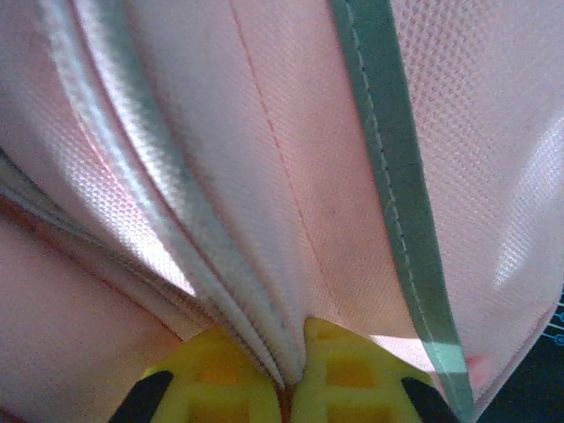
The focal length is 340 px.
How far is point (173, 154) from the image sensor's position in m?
0.05

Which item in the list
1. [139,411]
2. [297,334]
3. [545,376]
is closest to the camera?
[139,411]

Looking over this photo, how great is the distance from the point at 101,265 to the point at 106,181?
0.084 ft

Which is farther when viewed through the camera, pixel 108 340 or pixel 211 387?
pixel 108 340

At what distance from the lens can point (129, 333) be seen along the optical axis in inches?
3.31

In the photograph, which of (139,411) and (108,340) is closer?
(139,411)

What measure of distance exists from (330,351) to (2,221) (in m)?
0.07

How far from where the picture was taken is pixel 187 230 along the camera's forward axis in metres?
0.06

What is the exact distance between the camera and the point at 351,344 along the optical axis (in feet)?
0.24

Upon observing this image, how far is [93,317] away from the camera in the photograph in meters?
0.08

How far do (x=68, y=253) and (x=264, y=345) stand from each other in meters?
0.05

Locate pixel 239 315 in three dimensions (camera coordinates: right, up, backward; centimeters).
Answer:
(-0.8, -2.0, -6.4)

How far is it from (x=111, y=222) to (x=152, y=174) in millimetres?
18

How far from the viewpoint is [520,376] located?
57.0 cm

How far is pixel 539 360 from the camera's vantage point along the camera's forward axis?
56.0 centimetres

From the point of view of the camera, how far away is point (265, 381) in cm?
6.1

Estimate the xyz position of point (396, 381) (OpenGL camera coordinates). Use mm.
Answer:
(20, -30, -61)
